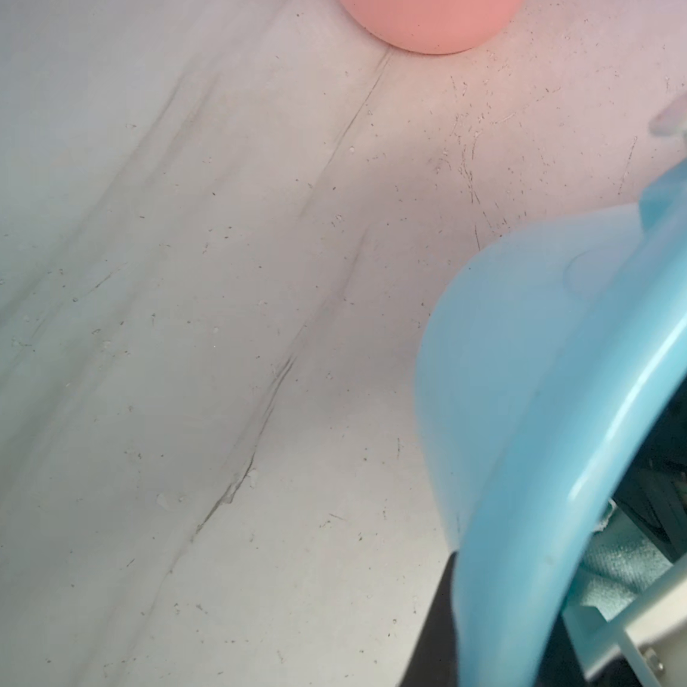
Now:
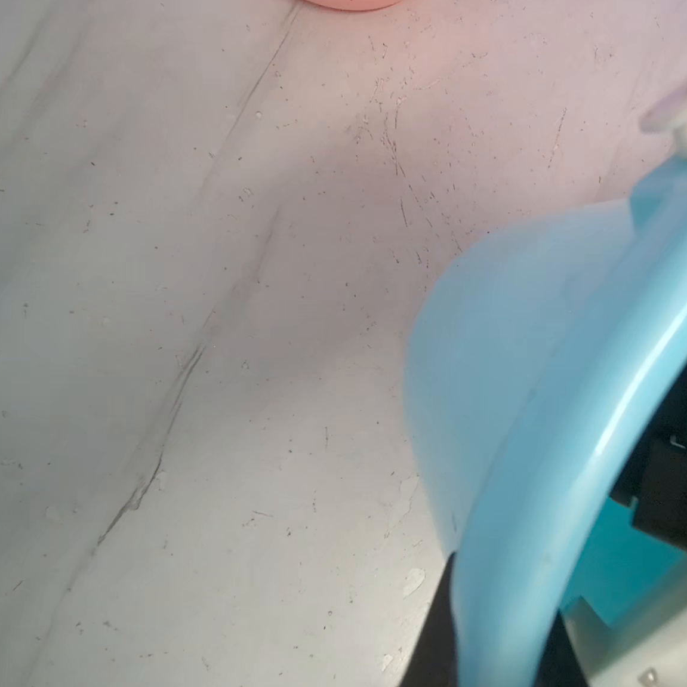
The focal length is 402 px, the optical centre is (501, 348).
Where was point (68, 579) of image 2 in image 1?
[171, 562]
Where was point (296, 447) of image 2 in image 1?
[371, 456]
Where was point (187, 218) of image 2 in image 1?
[287, 241]
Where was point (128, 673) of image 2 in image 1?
[213, 656]
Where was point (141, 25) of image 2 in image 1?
[259, 75]
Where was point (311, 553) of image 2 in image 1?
[380, 559]
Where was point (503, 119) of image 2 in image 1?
[574, 149]
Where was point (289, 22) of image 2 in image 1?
[382, 67]
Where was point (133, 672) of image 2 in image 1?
[218, 656]
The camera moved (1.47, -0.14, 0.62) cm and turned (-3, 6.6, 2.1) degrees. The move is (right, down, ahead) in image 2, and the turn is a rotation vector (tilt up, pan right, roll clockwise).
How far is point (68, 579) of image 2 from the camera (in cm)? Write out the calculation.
In image 1: (171, 562)
Lens distortion: small, but non-square pixels can throw off triangulation
Depth ≈ 22.7 cm
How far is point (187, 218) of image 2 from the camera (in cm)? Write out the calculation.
In image 1: (287, 241)
Lens distortion: small, but non-square pixels can throw off triangulation
Depth ≈ 26.4 cm
